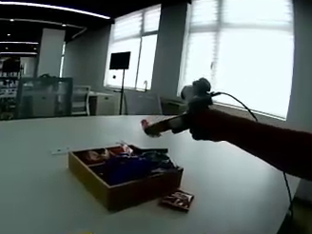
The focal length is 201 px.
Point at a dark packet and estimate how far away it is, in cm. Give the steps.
Location: (177, 200)
Edges: (165, 196), (190, 204)
Size in pixels = sqrt((190 - 165)**2 + (204 - 196)**2) = 26 px
Physical size ~ 5.3 cm
Depth = focal length * physical size / size in pixels = 201 * 5.3 / 26 = 41.0 cm
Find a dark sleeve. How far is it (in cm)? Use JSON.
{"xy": [277, 149], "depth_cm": 34.7}
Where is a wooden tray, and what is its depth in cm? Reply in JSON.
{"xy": [125, 177], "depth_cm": 37.5}
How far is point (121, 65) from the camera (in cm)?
354.0
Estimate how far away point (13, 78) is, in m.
4.562
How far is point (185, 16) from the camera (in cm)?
271.6
